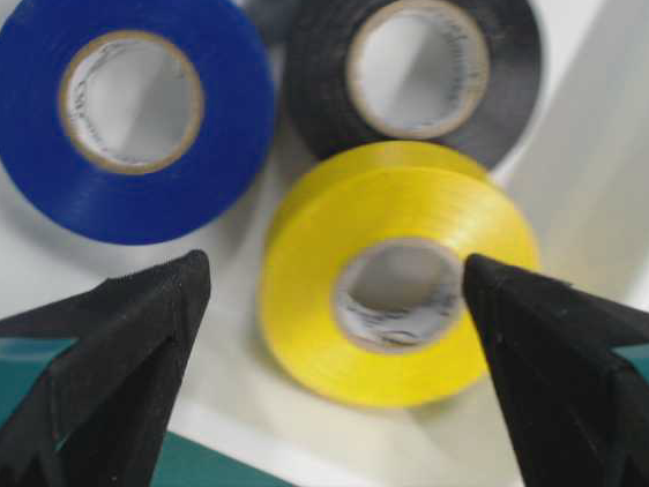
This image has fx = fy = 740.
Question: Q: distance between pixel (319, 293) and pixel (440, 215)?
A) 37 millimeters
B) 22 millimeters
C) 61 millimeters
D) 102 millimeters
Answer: A

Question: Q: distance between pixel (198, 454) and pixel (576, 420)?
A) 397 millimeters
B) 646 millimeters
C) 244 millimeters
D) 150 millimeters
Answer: D

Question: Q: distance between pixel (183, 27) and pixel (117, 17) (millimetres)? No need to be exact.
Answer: 17 millimeters

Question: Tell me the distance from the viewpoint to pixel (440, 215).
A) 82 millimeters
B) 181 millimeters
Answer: B

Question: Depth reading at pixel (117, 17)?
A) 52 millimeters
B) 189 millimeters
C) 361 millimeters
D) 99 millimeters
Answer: B

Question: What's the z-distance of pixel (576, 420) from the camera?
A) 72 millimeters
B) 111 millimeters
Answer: B

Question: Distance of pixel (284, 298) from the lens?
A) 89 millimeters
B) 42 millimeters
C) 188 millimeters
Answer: C

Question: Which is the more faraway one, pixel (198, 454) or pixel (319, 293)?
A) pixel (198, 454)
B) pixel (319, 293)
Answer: A

